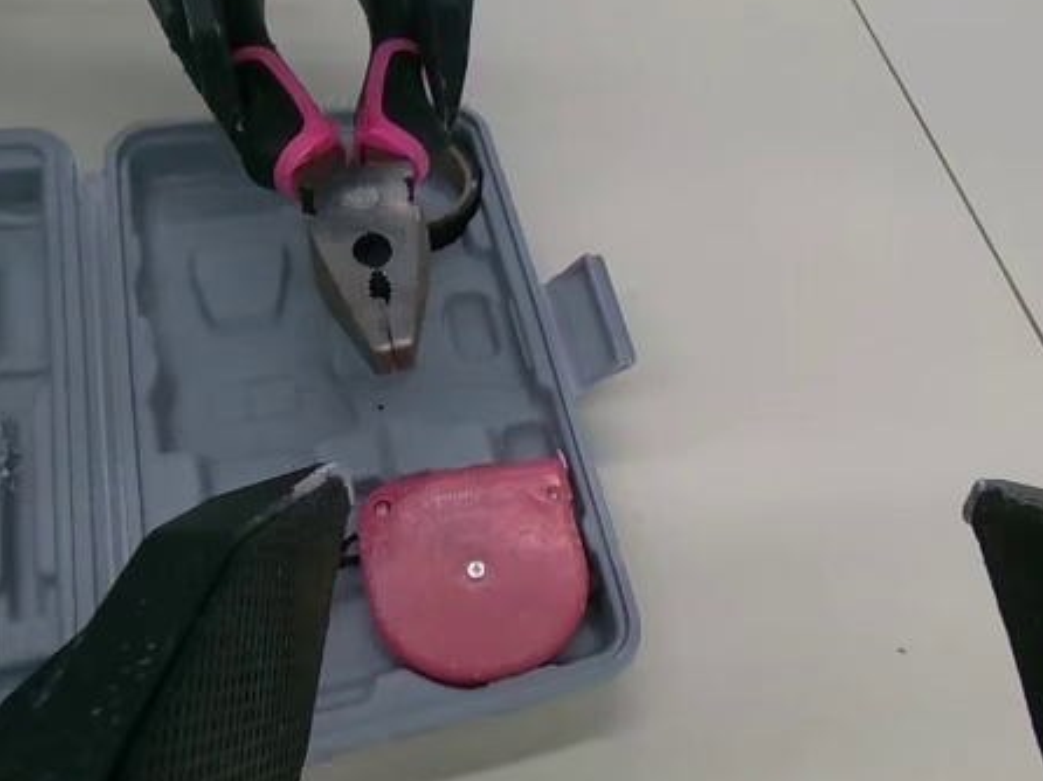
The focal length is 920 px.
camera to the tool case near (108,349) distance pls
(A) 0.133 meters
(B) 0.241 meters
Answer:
B
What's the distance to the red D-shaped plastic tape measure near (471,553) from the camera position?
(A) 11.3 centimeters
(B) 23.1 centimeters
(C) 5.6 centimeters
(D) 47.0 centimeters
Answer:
B
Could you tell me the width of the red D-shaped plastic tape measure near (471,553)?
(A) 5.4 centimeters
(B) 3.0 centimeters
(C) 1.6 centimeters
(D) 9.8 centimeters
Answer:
A
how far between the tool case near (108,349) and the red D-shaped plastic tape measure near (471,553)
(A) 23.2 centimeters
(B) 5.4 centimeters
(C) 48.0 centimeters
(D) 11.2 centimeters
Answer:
D
